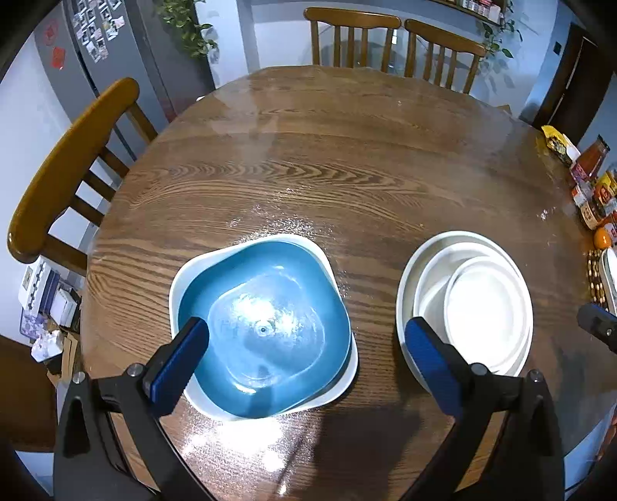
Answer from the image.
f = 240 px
Operator: Would you say the spot at pixel (202, 222) is behind the blue square dish at (265, 327), depth-wise, from the camera's view? Format: JSON
Robot: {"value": true}
Operator: So how far away from us is the round wooden table at (327, 162) in this picture? In cm, please. Format: JSON
Robot: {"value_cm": 28.8}
Operator: depth from camera for the spot at pixel (191, 123)
In cm, please. Format: JSON
Robot: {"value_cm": 35.8}
Operator: Estimate depth: the spot at pixel (438, 70). In cm, please. Format: JSON
Robot: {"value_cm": 78.8}
Operator: I need to know which is nearer the camera, the spot at pixel (506, 309) or the spot at pixel (415, 350). Format: JSON
Robot: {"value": "spot at pixel (415, 350)"}
Operator: Could you estimate how far the spot at pixel (226, 312) is from the camera? In cm, please. Format: JSON
Robot: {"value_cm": 18.8}
Operator: Need depth of the spot at pixel (286, 449) from the camera. In cm, please. Format: JSON
Robot: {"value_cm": 14.7}
Operator: The blue square dish at (265, 327) and the round wooden table at (327, 162): distance? In cm, please. Format: JSON
Robot: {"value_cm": 21.4}
